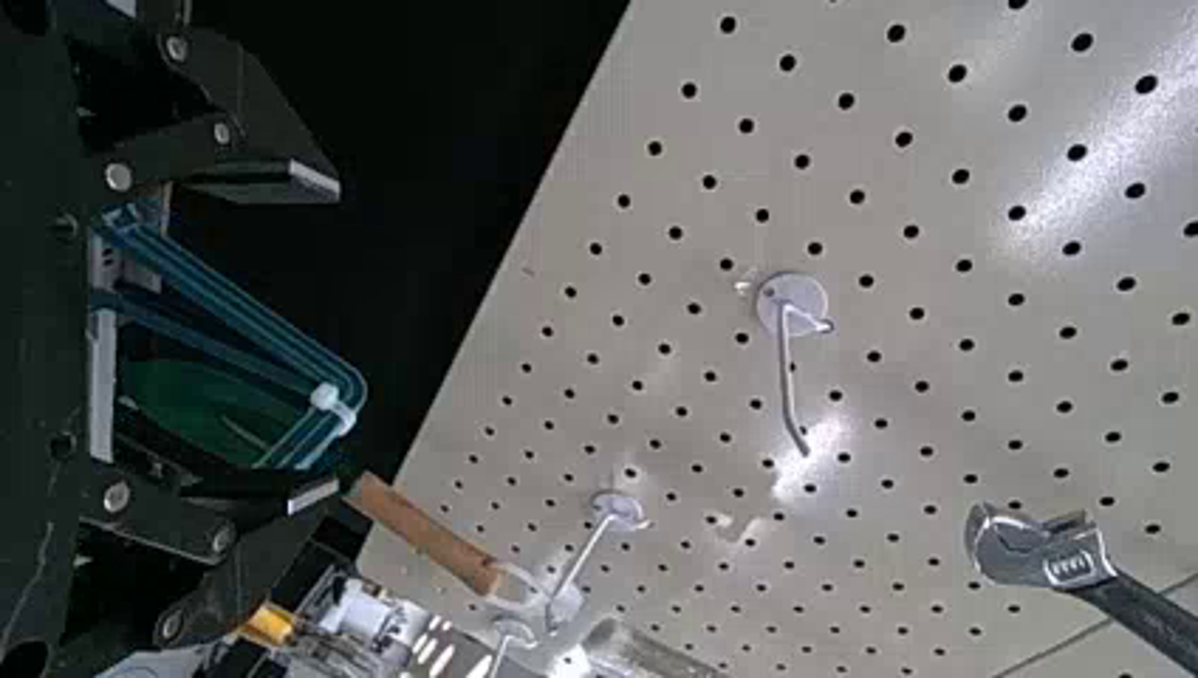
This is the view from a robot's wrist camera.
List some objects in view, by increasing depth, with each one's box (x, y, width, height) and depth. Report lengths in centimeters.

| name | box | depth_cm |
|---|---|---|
| metal adjustable wrench | [966, 503, 232, 172] | 22.8 |
| white pegboard | [398, 0, 800, 675] | 29.1 |
| white pegboard hook | [757, 274, 77, 181] | 29.4 |
| white pegboard hook | [545, 492, 105, 144] | 39.0 |
| white pegboard hook | [489, 616, 51, 62] | 47.8 |

